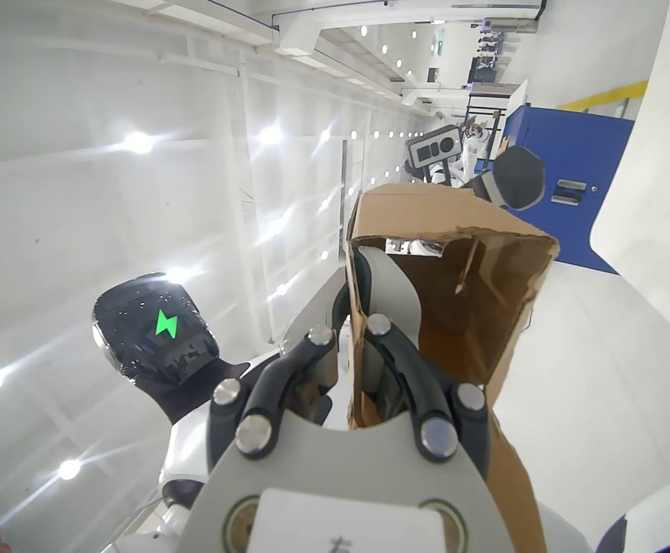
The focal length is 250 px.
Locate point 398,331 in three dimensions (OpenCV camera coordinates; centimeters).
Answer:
(1.9, 2.2, 8.7)

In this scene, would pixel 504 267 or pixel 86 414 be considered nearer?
pixel 504 267

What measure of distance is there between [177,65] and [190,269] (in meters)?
2.571

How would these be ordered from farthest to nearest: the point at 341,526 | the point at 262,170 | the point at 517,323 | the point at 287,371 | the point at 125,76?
1. the point at 262,170
2. the point at 125,76
3. the point at 517,323
4. the point at 287,371
5. the point at 341,526

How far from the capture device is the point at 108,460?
282.4 cm

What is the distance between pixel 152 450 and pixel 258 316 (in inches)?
96.74

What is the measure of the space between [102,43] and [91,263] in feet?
7.406

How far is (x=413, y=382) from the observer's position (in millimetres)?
70

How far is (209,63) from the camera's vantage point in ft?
10.096

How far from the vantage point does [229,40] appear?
3215mm

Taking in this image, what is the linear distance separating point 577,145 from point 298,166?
4488mm

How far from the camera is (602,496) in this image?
1.016 metres

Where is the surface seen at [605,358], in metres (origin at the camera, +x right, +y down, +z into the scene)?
(1.469, 0.524, 1.350)

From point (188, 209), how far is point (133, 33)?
197.0 centimetres

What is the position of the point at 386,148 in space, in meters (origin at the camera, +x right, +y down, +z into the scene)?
(1.213, -3.380, 7.253)

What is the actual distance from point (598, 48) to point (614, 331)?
267.0 centimetres

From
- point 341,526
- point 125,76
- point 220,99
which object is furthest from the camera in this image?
point 220,99

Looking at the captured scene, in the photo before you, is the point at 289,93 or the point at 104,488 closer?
the point at 104,488

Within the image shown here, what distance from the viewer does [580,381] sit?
149.7 cm

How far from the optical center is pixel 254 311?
450.6 centimetres

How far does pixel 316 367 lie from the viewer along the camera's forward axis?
82 millimetres

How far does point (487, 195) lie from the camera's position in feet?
0.872

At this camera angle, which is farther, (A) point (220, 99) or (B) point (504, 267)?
(A) point (220, 99)
